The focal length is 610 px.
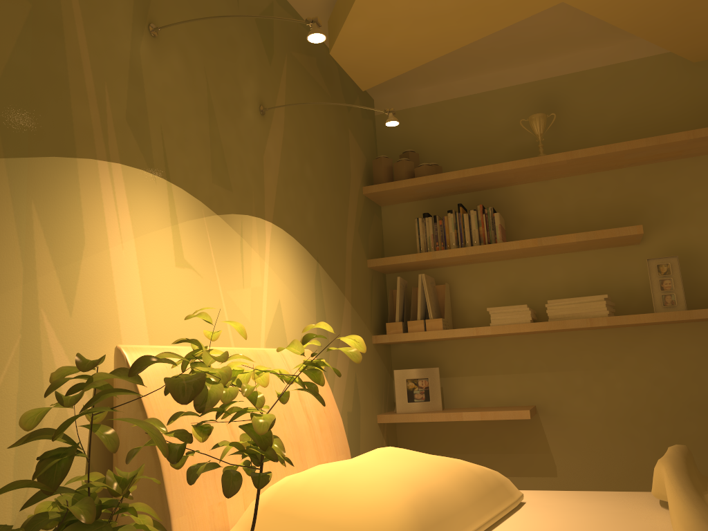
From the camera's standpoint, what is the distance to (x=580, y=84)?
3.25m

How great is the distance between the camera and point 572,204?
318 centimetres

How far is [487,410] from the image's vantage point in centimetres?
299

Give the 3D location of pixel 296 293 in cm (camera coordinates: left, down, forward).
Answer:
(23, 11, 241)

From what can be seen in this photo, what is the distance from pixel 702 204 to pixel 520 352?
1.13m

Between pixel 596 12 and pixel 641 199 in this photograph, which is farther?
pixel 641 199

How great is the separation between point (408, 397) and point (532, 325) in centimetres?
73

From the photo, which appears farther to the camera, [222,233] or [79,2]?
[222,233]

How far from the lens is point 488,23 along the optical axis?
248cm

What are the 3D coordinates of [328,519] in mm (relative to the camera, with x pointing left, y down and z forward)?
(55, 556, 1341)

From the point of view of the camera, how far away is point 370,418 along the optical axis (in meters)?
3.01

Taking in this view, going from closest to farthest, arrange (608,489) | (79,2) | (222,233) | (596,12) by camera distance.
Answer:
(79,2)
(222,233)
(596,12)
(608,489)

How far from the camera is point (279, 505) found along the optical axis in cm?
141

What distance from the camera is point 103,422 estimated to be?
141cm

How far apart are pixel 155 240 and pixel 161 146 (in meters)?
0.28

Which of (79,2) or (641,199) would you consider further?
(641,199)

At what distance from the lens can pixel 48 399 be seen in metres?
1.28

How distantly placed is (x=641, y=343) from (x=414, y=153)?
1523 millimetres

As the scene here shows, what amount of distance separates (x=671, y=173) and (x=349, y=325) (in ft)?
5.77

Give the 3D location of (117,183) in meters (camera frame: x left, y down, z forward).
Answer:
(0.60, -0.21, 1.55)

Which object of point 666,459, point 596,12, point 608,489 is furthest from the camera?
point 608,489

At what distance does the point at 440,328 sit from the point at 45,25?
221 centimetres

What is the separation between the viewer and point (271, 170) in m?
2.34
